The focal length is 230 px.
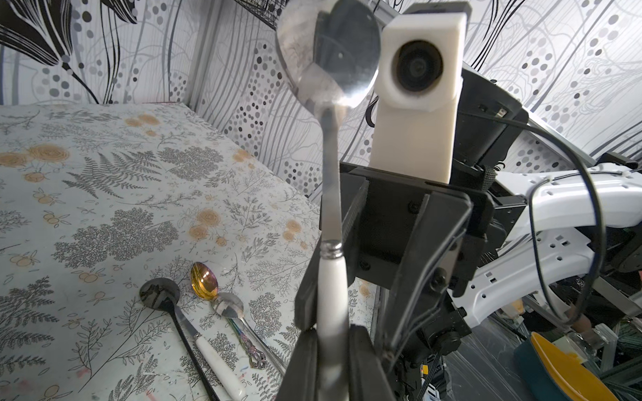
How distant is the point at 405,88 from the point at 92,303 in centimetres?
37.2

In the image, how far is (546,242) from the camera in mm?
318

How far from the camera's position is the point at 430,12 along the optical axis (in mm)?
101

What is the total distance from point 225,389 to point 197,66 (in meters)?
0.72

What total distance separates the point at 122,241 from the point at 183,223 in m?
0.09

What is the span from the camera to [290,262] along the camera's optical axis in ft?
1.54

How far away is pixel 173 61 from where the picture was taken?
2.031 ft

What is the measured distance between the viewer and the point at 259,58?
0.65 metres

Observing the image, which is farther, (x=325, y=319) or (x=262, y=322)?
(x=262, y=322)

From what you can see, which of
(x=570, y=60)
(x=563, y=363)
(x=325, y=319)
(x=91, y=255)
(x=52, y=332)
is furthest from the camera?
(x=563, y=363)

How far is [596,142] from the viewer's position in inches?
19.49

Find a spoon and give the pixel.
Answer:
(330, 62)

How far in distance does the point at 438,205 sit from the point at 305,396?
0.09m

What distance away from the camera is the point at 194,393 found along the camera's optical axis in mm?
259

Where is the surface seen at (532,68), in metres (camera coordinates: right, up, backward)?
(0.447, 0.260, -0.483)

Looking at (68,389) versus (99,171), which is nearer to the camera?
(68,389)

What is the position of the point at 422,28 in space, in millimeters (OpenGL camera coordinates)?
(42, 66, -96)

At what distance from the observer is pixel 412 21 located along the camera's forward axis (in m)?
0.10
